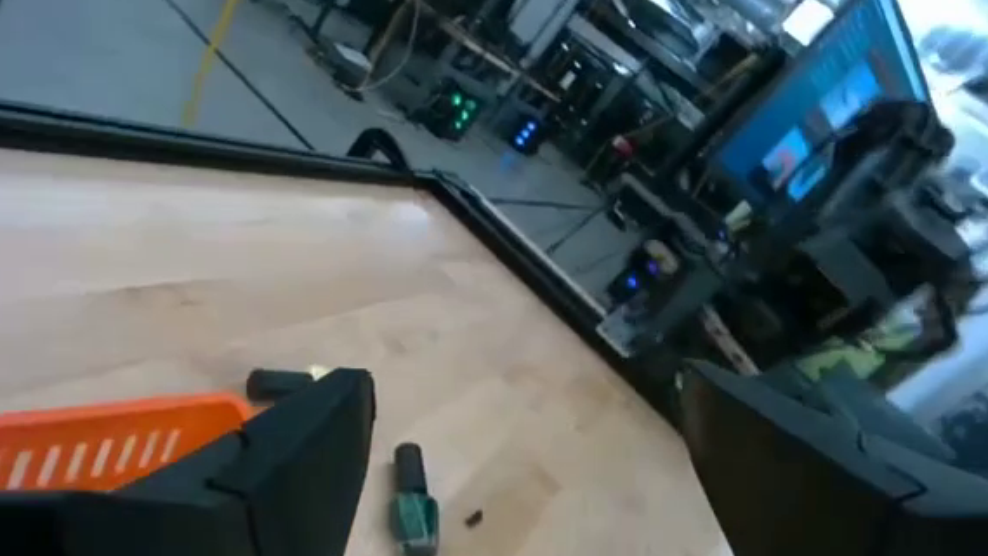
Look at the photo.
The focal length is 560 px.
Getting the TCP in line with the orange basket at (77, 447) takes 128 millimetres to the left and 48 millimetres down.
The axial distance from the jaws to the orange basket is 42 millimetres.
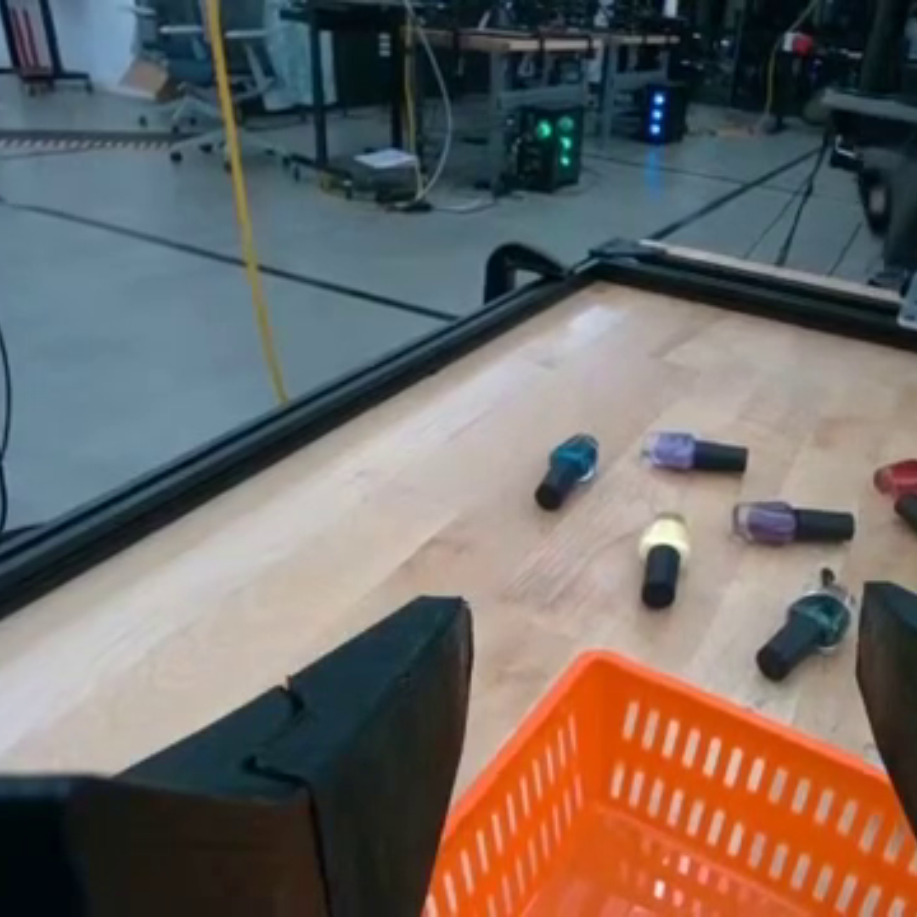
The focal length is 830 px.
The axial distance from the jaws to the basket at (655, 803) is 121 millimetres.
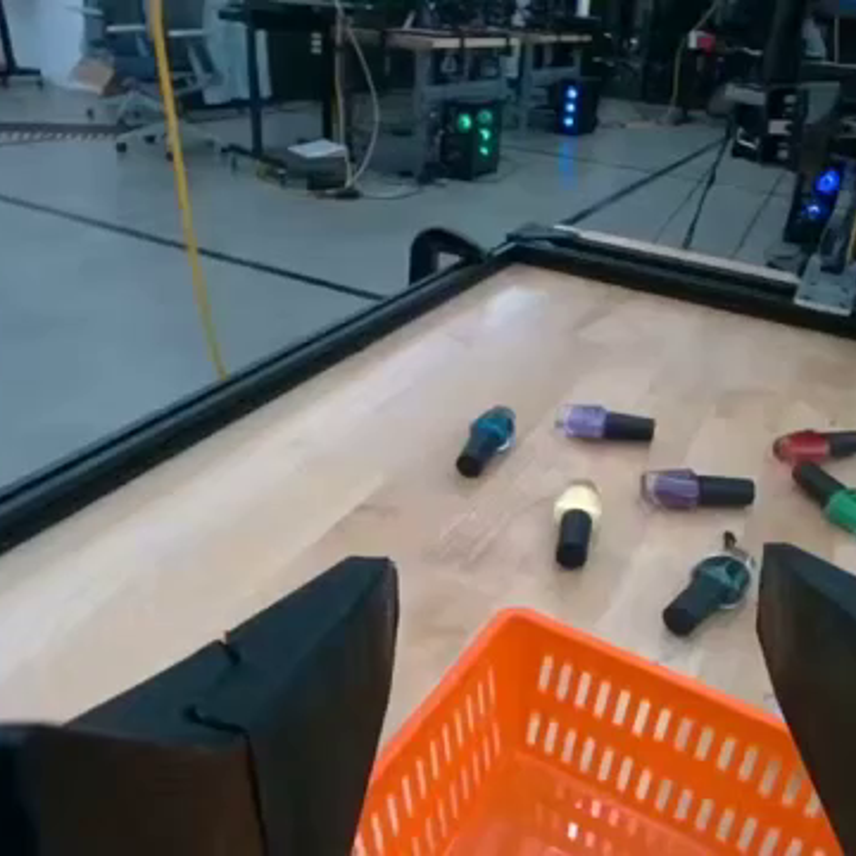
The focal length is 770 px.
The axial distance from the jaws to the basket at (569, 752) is 121 millimetres.
